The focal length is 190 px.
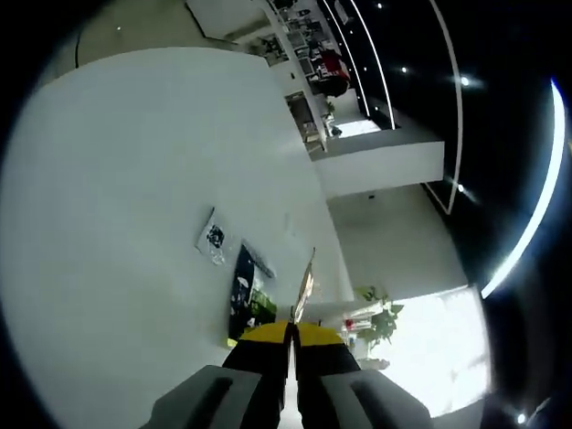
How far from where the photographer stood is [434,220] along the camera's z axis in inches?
100.26

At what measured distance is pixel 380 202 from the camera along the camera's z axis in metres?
3.209

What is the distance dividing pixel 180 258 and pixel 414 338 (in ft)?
8.739

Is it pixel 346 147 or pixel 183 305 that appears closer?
pixel 183 305

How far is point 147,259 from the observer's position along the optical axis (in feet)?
0.442

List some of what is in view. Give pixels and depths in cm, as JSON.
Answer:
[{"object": "table", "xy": [132, 179], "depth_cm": 13.5}, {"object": "dark packet", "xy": [246, 294], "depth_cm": 24.5}]

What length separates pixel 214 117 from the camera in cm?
27.1

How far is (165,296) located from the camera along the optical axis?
0.461 feet

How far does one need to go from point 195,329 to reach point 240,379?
14.7cm

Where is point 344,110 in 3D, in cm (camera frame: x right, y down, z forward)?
(190.6, -355.0, 560.7)

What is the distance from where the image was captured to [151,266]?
13.6 centimetres

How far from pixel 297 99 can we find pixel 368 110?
3.889 meters

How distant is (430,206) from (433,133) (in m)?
1.318

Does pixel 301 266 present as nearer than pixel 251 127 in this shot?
No

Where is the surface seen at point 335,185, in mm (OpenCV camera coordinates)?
(728, -439, 2770)

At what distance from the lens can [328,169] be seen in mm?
2640

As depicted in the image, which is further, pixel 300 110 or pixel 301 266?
pixel 300 110

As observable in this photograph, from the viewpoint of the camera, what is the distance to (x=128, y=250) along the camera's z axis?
0.119 metres
